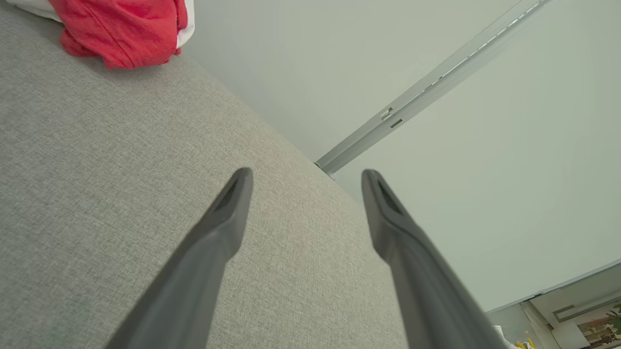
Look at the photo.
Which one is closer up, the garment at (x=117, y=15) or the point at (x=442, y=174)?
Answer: the garment at (x=117, y=15)
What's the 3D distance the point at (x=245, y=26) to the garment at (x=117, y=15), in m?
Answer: 0.452 m
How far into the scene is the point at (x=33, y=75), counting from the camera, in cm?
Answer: 18.1 cm
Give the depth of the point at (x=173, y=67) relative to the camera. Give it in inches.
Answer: 12.9 in
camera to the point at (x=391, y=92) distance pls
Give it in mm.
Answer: 695 mm
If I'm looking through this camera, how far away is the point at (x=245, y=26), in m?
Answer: 0.606 m
